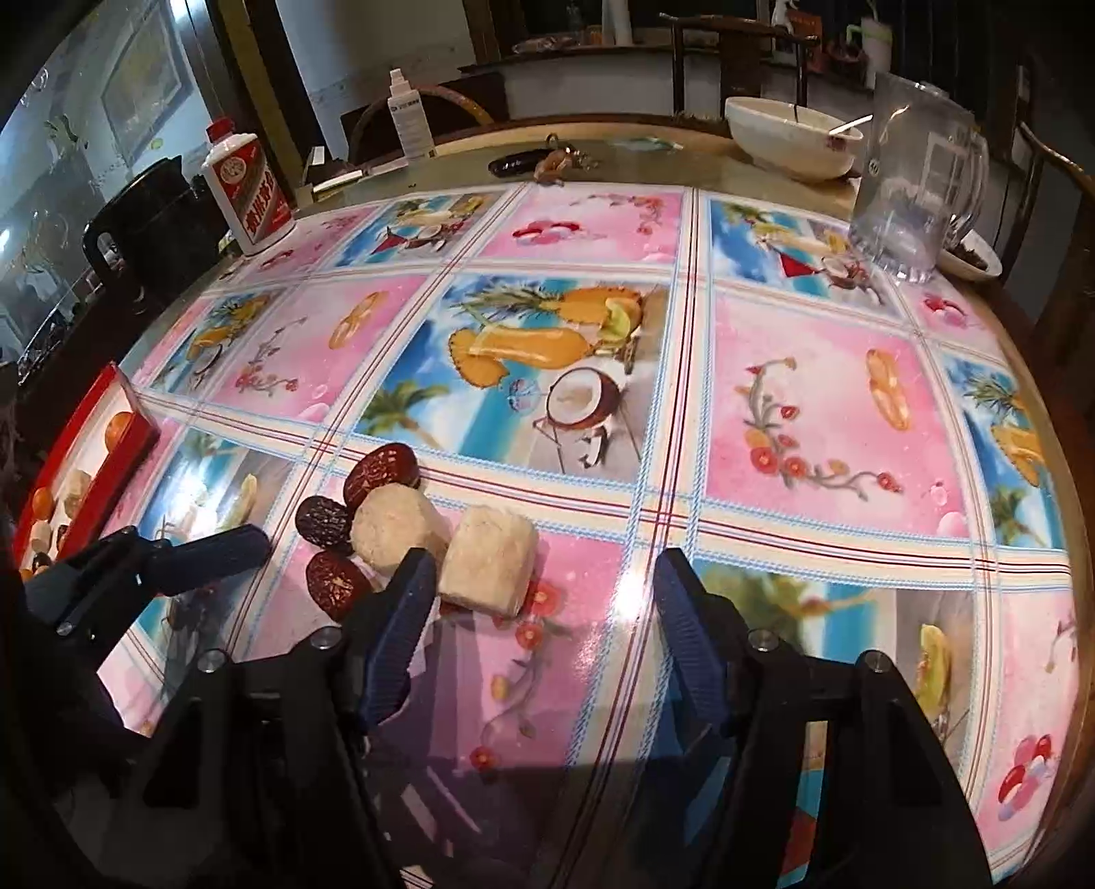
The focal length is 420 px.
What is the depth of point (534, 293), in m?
0.22
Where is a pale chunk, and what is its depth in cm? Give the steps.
Pixel: (492, 550)
Edge pixels: (448, 549), (531, 571)
Size in pixels = sqrt((531 - 448)^2 + (571 - 549)^2) = 86 px
True size: about 2.5 cm
Distance from the camera = focal length * true size / size in pixels = 420 * 2.5 / 86 = 12.2 cm
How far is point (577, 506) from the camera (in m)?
0.14
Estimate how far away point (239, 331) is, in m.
0.27
